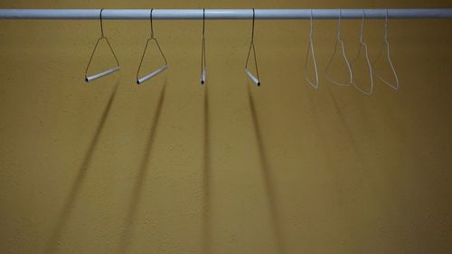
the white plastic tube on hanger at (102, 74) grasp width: 1.0 centimetres
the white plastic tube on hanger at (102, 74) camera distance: 102.0 centimetres
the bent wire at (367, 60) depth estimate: 122.8 centimetres
